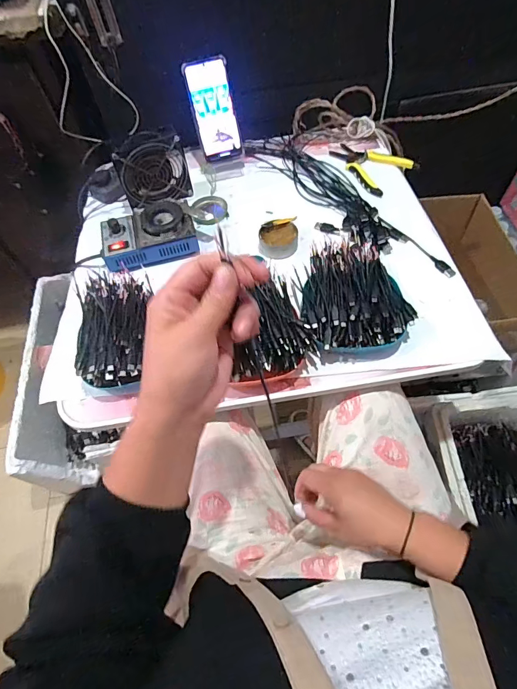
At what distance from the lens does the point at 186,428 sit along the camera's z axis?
0.919 ft

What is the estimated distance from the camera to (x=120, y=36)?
0.645 metres

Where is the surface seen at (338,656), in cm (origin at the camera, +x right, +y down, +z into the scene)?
(5.1, 20.0, 25.0)

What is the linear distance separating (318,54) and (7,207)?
737 mm

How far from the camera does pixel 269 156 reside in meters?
0.779

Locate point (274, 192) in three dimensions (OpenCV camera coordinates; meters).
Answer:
(0.029, -0.283, 0.726)

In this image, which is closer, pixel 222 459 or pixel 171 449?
pixel 171 449

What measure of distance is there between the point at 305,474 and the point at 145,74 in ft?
2.398

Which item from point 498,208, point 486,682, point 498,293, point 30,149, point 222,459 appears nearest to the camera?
point 486,682

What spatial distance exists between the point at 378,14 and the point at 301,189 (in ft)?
0.997

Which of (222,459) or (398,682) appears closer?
(398,682)

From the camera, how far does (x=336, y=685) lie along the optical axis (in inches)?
9.07

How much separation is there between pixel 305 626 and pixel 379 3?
2.848 ft

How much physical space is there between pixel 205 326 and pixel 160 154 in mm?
529

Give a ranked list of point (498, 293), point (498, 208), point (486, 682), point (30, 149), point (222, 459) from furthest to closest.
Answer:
1. point (498, 208)
2. point (498, 293)
3. point (30, 149)
4. point (222, 459)
5. point (486, 682)

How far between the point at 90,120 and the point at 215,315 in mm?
669

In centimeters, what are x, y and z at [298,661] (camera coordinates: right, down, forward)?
(2.5, 20.0, 24.6)

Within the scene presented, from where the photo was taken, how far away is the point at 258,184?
742mm

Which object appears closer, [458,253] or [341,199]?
[341,199]

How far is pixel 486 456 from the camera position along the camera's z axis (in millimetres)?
690

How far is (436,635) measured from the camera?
0.826 ft

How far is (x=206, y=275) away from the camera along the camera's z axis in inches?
10.98

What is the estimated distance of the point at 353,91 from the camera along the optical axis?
756 mm
